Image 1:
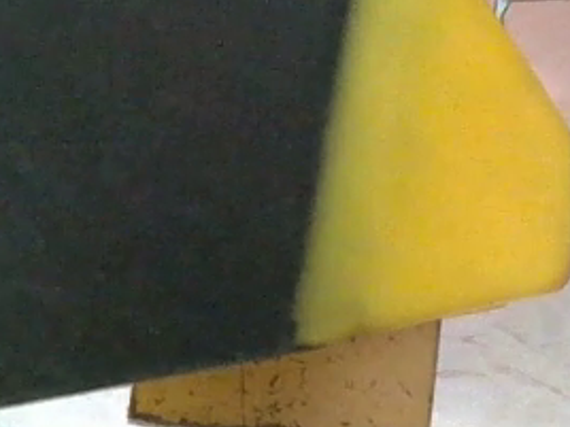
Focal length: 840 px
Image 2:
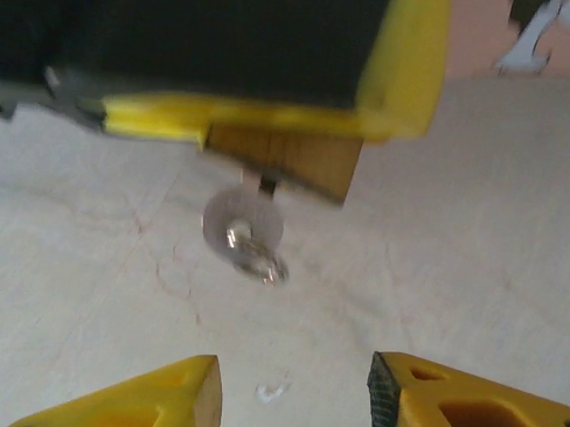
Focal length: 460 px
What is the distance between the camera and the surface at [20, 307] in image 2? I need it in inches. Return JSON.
{"value_in": 7.6}
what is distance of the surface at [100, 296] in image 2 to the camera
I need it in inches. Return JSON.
{"value_in": 7.4}
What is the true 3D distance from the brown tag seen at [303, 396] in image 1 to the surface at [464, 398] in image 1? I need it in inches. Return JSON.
{"value_in": 4.6}
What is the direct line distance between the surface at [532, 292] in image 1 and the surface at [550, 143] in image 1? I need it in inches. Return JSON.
{"value_in": 0.5}
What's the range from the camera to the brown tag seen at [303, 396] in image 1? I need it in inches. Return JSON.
{"value_in": 3.1}
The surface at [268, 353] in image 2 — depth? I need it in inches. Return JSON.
{"value_in": 6.6}
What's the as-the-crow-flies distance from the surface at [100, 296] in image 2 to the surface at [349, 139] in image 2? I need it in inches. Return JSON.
{"value_in": 5.6}
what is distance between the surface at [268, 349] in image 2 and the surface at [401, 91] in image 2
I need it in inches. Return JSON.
{"value_in": 4.9}
